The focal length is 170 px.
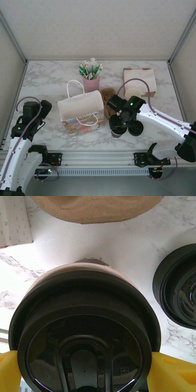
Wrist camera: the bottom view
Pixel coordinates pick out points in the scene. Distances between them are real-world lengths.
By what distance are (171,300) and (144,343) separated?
11.1 cm

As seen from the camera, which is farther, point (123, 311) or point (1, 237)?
point (1, 237)

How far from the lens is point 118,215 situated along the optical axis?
0.390ft

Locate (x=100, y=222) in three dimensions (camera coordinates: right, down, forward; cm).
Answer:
(0.2, -5.5, 13.4)

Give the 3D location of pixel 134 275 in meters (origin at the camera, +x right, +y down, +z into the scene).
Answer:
(0.045, -0.023, 0.215)

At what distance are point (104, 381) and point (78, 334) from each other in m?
0.031

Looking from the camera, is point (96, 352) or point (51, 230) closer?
point (96, 352)

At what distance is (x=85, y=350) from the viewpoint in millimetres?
81

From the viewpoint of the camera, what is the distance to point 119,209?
0.383ft

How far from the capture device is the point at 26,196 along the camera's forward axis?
0.183 meters

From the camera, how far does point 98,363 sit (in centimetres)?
8.4

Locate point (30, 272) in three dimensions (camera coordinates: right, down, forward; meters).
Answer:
(-0.086, -0.028, 0.213)

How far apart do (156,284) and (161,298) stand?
2.1 cm

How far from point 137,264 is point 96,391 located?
0.156 m

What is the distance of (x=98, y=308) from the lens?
75 mm

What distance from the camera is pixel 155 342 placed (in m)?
0.101

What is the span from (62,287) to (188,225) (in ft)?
0.573

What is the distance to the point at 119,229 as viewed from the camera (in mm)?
197

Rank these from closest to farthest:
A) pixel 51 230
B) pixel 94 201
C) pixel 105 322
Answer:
pixel 105 322, pixel 94 201, pixel 51 230

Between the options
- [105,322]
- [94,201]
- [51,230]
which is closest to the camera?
[105,322]

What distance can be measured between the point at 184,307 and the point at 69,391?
0.140 meters

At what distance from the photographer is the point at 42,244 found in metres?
0.202

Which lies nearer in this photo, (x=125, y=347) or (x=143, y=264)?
(x=125, y=347)
